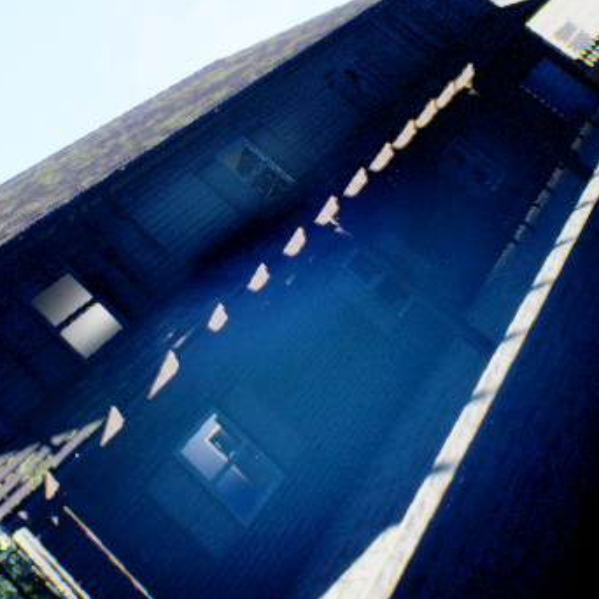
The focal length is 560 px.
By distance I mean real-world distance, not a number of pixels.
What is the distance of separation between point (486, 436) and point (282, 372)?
5.55 m

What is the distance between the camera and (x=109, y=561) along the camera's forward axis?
26.0ft

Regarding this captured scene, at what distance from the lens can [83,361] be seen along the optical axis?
29.2 feet

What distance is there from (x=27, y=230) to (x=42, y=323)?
5.29ft

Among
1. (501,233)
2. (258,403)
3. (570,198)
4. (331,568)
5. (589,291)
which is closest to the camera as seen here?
(589,291)

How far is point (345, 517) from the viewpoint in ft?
29.0

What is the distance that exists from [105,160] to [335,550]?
8843mm

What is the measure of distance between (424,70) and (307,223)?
328 inches

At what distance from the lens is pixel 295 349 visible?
10.4 m

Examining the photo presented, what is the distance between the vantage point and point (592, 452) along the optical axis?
206 inches

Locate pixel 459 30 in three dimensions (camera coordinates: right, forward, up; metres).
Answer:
(5.71, 19.96, 9.74)

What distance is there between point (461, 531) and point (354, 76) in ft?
42.5

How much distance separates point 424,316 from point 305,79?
6.73 m

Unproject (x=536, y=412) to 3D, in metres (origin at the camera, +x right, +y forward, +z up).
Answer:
(2.00, 5.20, -0.93)

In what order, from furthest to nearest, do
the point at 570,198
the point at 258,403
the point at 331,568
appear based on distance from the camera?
the point at 570,198, the point at 258,403, the point at 331,568

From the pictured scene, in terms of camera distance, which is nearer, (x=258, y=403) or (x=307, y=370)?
(x=258, y=403)

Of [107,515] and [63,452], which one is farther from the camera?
[107,515]

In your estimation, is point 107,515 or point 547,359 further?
point 107,515

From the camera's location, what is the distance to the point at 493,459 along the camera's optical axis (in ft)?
15.8

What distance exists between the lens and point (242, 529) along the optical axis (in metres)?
8.74

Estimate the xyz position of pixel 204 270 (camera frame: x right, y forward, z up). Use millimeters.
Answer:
(-1792, 10203, 563)

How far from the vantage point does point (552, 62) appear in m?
18.5

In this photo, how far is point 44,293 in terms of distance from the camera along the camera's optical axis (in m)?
11.2
